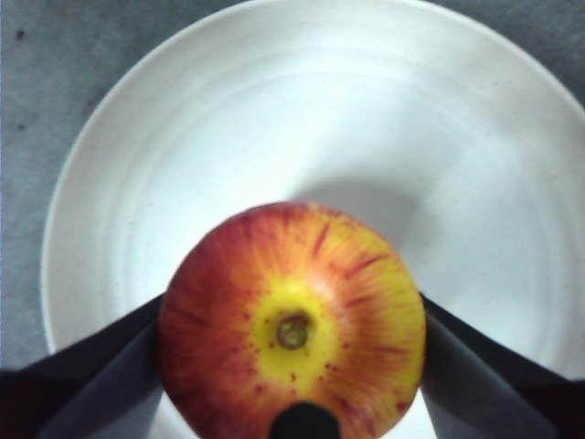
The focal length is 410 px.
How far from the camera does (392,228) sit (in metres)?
0.154

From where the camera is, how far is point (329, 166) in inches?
6.12

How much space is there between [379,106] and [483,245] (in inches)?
2.43

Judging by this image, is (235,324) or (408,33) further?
(408,33)

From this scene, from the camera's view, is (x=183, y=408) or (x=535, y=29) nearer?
(x=183, y=408)

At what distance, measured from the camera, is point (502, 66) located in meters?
0.130

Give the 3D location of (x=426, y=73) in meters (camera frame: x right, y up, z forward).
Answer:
(0.042, 0.049, 0.139)

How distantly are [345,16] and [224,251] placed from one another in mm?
86

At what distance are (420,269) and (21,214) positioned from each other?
165mm

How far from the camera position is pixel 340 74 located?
0.476 feet

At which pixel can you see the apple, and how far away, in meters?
(291, 320), 0.089 meters

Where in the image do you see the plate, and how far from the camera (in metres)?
[275, 110], 0.152 metres

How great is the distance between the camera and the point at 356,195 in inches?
6.11

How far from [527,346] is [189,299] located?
0.119 m

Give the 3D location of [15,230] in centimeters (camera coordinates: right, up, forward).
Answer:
(-12.1, -0.5, 17.6)

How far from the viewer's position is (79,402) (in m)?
0.075

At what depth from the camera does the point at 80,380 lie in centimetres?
7.6

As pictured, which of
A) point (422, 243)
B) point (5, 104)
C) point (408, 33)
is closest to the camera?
point (408, 33)

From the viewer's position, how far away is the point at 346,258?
93 millimetres
